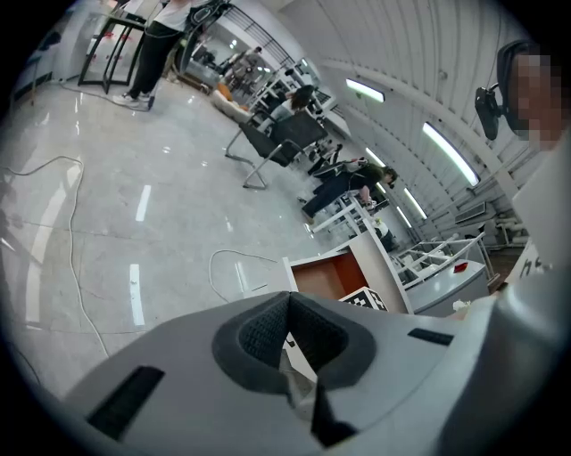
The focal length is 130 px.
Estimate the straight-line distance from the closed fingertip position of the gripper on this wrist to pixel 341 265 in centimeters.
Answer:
46.1

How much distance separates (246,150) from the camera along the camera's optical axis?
186.5 cm

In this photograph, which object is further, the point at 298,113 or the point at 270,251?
the point at 298,113

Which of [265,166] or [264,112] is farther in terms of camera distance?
[265,166]

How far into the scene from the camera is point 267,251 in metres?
1.08

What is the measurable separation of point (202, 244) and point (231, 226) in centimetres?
26.9

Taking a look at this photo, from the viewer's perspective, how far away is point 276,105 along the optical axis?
2.79 meters

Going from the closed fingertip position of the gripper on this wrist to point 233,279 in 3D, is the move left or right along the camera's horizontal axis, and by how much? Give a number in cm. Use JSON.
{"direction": "left", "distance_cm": 32.3}

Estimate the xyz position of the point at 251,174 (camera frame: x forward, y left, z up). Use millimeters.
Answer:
(1193, 341, 485)

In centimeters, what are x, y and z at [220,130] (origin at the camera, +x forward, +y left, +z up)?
(161.6, 97.8, 140.1)

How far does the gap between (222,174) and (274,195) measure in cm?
73.6

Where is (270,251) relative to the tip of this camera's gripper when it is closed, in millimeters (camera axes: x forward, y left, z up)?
(1003, 149, -164)

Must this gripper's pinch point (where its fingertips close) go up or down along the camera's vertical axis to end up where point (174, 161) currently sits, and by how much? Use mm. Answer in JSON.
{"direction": "up", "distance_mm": 543}

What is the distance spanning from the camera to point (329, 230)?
283.3 centimetres

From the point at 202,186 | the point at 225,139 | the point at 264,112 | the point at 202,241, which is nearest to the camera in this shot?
the point at 202,241

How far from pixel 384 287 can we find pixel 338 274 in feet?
0.69

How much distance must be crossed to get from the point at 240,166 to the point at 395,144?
14.049 feet

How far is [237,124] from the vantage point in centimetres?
234.0

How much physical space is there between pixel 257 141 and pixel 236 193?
517mm

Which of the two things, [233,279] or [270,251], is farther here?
[270,251]

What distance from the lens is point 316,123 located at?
127.0 cm

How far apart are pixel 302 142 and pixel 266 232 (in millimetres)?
983

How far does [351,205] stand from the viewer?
5.634 ft

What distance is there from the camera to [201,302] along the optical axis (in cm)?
52.0

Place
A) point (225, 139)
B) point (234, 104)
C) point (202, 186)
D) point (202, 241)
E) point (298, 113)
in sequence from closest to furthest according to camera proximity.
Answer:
point (202, 241), point (202, 186), point (298, 113), point (225, 139), point (234, 104)

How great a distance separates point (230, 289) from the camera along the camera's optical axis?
0.67 meters

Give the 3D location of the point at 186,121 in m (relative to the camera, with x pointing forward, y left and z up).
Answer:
(1.104, 1.176, 1.212)
